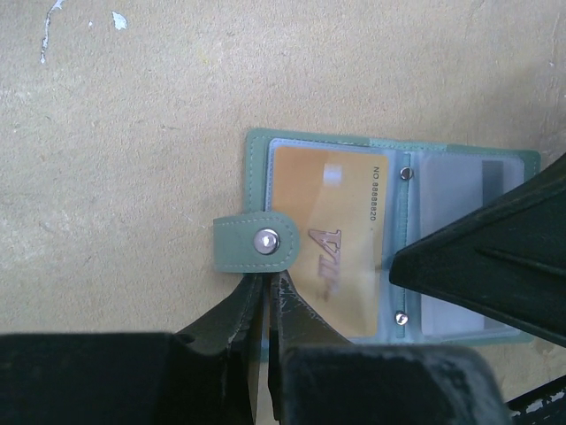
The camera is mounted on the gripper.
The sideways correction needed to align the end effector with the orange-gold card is 2.8cm right.
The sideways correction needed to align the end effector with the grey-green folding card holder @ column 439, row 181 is 8.3cm right.
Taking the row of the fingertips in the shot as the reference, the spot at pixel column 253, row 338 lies below it.
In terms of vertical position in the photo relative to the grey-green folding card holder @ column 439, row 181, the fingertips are further down.
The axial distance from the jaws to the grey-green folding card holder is 4.4cm.
